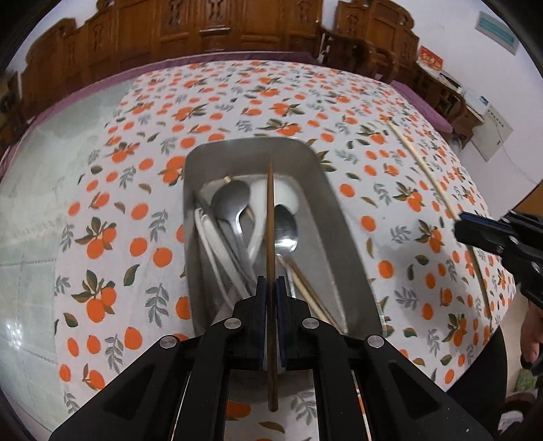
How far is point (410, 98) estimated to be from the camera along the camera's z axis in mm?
775

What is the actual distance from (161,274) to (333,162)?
247 millimetres

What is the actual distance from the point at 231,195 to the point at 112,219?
0.469 ft

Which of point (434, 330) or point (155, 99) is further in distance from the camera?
point (155, 99)

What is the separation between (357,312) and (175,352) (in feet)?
0.461

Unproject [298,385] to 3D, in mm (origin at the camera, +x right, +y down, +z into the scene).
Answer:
(23, 129, 139)

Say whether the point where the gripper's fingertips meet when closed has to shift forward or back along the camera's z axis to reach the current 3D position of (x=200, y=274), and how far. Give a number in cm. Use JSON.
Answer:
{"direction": "forward", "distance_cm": 3.7}

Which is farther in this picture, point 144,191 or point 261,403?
point 144,191

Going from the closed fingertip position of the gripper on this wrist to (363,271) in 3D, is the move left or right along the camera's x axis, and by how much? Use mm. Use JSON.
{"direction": "right", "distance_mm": 67}

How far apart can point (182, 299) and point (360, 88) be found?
63.3cm

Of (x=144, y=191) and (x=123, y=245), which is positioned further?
(x=144, y=191)

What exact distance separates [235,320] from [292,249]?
0.108m

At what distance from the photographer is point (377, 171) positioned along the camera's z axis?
0.272 meters

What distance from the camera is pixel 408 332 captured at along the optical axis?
6.63 inches

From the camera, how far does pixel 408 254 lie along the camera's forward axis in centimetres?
21.3

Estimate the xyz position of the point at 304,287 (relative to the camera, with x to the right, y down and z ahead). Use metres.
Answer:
(0.029, 0.049, 0.175)

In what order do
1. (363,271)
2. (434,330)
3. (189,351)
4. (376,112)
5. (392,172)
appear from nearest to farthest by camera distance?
(189,351)
(363,271)
(434,330)
(392,172)
(376,112)

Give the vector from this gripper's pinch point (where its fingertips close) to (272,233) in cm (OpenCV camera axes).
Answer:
(0.1, -3.3, 1.7)

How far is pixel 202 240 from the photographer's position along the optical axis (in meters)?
0.180

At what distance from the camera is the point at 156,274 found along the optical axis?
16.9cm

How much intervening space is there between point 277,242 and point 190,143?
18.6cm

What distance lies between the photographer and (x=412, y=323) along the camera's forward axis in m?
0.173

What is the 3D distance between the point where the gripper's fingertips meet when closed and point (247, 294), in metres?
0.042

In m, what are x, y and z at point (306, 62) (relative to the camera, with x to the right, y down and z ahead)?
(0.177, -0.839, 0.779)

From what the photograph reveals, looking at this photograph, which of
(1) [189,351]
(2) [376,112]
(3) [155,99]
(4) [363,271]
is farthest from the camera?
(2) [376,112]

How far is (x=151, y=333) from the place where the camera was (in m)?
0.143

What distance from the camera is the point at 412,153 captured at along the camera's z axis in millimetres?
322
